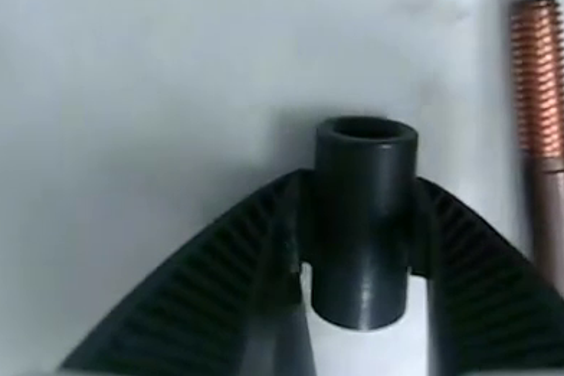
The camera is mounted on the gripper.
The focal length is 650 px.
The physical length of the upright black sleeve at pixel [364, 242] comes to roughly 0.039 m.
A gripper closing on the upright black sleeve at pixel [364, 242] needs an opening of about 0.018 m.
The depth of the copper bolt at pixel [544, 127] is 0.111 m.
